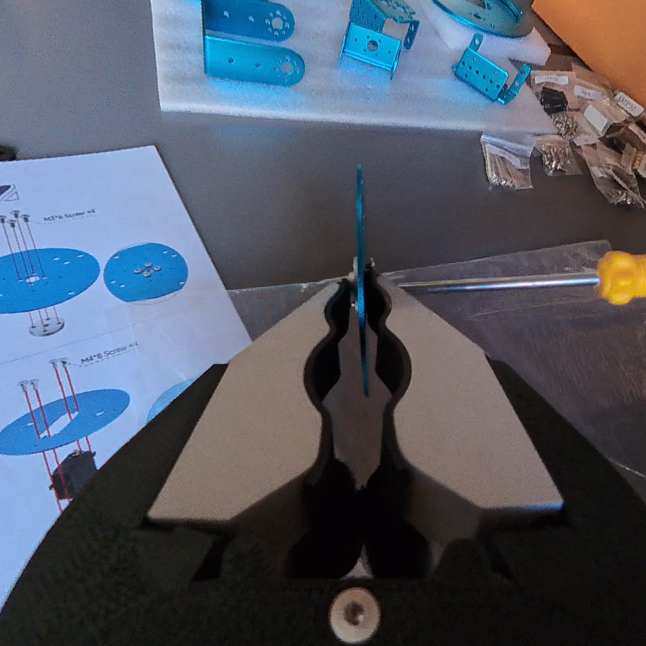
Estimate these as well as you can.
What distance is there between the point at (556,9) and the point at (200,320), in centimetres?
roughly 53.1 cm

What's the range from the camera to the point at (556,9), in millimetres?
roughly 447 mm

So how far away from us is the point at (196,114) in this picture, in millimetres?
roughly 274 mm

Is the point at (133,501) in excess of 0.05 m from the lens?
yes

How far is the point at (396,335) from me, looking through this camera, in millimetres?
roughly 102 mm

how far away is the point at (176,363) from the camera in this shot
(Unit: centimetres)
roughly 19.1 cm

